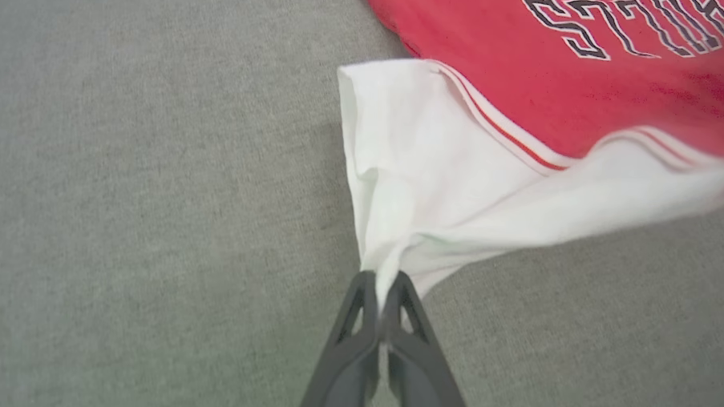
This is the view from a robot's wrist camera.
* **range to point (x=366, y=15) (centimeters):** 24.9
* **range to point (x=636, y=230) (centimeters):** 17.8
* **range to point (x=163, y=366) (centimeters):** 16.0
* **range to point (x=470, y=357) (centimeters):** 15.8
